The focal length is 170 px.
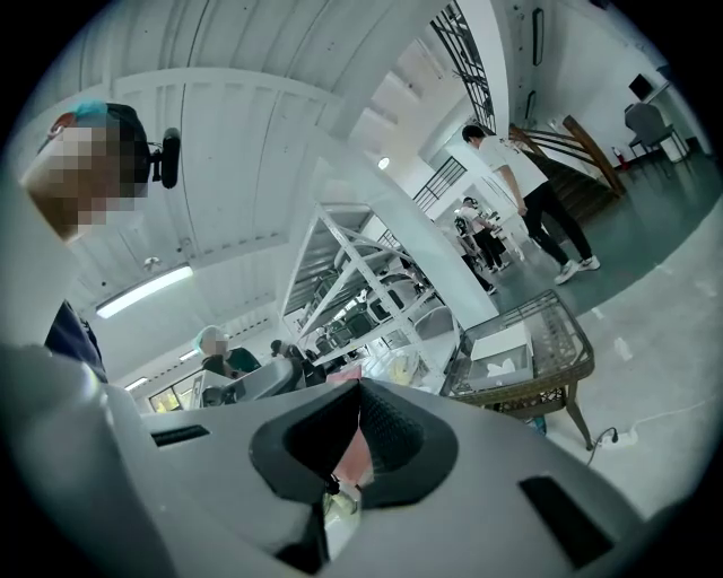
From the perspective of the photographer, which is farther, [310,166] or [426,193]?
[426,193]

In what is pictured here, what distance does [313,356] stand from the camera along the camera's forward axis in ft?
7.704

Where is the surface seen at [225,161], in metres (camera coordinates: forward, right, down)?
(1.010, -1.164, -1.105)

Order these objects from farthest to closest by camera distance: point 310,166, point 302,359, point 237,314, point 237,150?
point 237,314 > point 302,359 > point 310,166 > point 237,150

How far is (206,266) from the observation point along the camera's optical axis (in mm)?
1620

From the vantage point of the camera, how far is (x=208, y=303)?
7.803 feet

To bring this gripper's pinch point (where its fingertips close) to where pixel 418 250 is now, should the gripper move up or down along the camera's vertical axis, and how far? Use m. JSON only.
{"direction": "up", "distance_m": 0.338}

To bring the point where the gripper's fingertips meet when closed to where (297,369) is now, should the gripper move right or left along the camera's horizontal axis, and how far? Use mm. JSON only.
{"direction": "left", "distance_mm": 63}

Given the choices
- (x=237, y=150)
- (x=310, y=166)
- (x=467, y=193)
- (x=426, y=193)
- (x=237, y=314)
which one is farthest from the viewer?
(x=426, y=193)

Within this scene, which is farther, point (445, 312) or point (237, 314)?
point (237, 314)

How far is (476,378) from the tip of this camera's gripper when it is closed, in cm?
69.7

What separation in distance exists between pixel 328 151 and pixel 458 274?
57.93 inches

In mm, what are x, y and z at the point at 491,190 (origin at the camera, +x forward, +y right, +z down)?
(3024, 3008, -2333)

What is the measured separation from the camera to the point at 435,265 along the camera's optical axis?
3.607ft

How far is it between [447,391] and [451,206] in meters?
5.999

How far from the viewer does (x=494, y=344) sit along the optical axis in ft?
1.981

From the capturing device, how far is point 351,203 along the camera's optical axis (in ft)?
4.055

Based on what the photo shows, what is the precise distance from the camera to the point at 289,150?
1.327m

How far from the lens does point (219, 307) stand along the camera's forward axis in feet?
8.936

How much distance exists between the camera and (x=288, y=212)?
207.4 cm

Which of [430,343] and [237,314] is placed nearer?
[430,343]

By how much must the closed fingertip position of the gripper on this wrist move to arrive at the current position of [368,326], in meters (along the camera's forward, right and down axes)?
(1.203, 0.063, 0.227)

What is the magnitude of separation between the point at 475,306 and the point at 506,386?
26.27 inches

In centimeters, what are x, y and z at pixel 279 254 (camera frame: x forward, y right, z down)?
(272.3, -140.6, -62.6)

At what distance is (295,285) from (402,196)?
129.2 centimetres

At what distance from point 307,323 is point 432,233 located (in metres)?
1.414

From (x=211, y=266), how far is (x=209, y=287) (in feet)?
2.292
